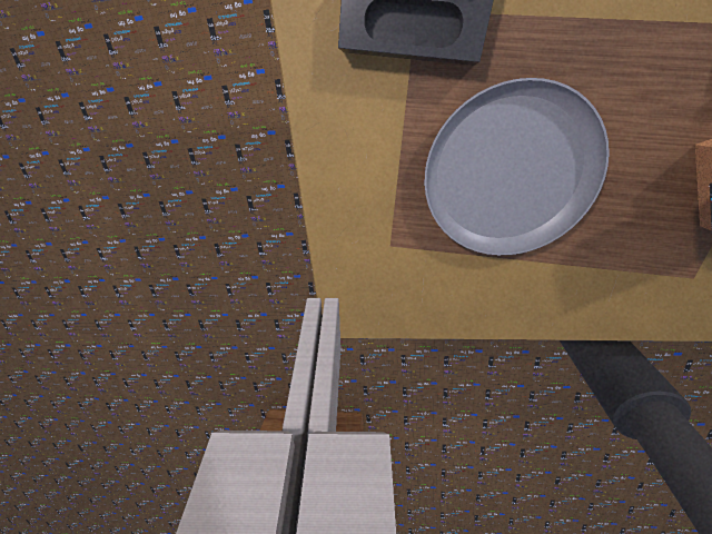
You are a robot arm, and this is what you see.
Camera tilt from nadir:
26 degrees
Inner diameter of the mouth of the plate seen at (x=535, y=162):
17.1 cm
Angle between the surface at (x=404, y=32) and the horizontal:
0 degrees
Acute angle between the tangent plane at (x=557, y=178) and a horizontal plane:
0 degrees
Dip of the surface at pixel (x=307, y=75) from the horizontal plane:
0 degrees
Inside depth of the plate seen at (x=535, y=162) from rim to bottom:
1.7 cm
